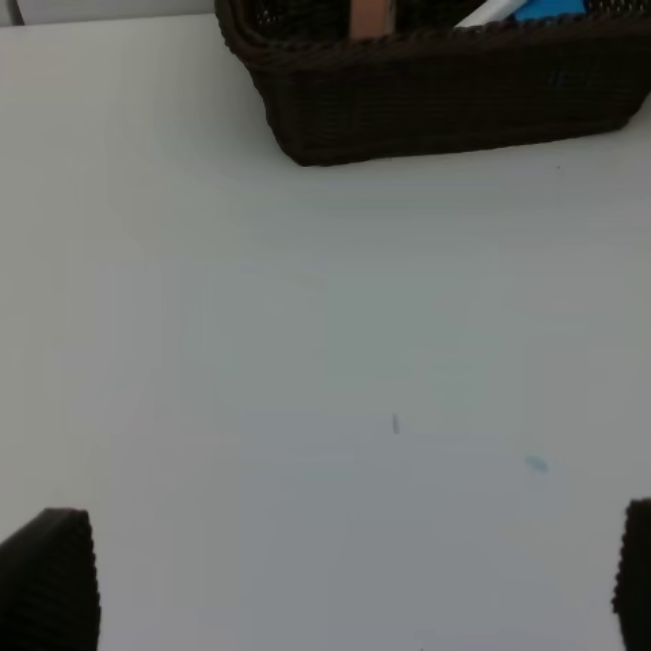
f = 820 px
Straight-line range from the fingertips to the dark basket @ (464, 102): 13.4 in.
